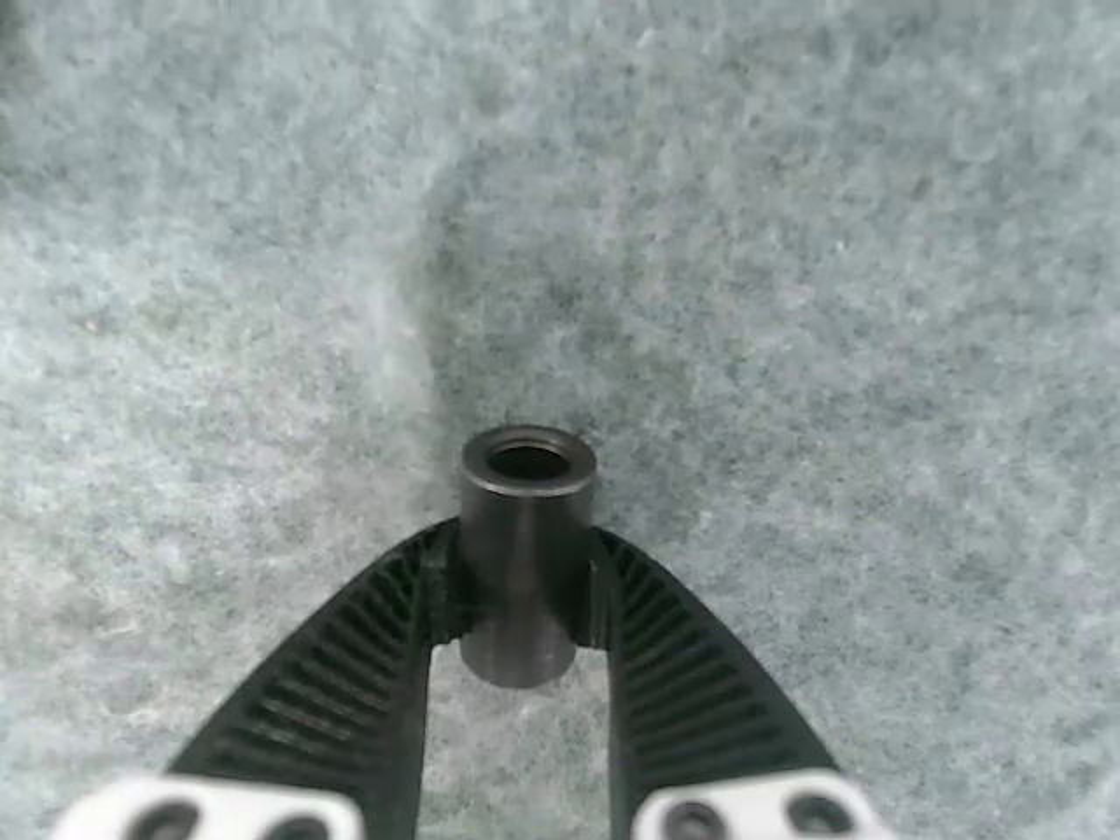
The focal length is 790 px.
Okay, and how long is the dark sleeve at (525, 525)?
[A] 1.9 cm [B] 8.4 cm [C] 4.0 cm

[C]

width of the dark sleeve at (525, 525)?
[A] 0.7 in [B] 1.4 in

[A]

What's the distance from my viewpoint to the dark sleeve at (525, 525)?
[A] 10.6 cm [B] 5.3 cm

[A]

